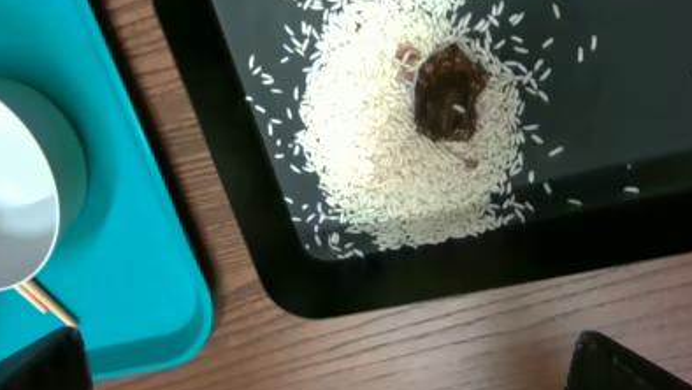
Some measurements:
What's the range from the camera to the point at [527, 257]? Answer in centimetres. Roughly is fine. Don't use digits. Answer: Twenty-eight centimetres
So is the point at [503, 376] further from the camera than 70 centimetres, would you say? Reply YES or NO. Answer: NO
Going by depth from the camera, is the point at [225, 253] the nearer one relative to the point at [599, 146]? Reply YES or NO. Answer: NO
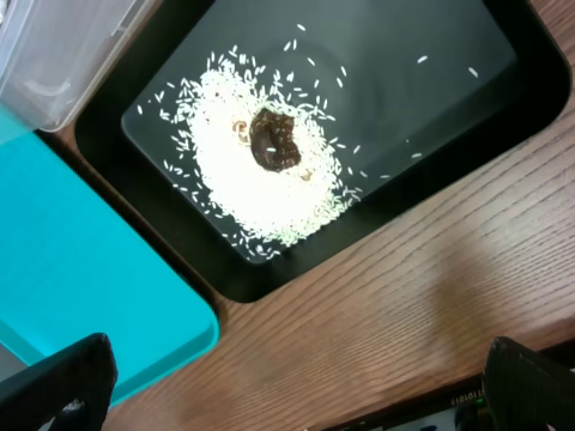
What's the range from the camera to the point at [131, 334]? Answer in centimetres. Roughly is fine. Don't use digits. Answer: Forty-four centimetres
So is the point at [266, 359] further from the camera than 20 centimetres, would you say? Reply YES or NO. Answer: YES
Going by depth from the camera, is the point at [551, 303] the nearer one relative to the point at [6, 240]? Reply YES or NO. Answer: YES
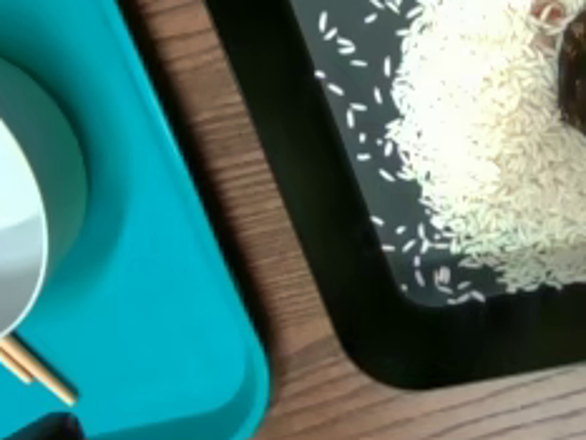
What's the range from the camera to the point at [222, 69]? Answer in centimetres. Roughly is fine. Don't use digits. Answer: Thirty-one centimetres
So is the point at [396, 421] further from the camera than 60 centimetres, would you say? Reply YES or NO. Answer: NO
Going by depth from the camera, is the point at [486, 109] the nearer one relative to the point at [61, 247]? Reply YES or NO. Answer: YES
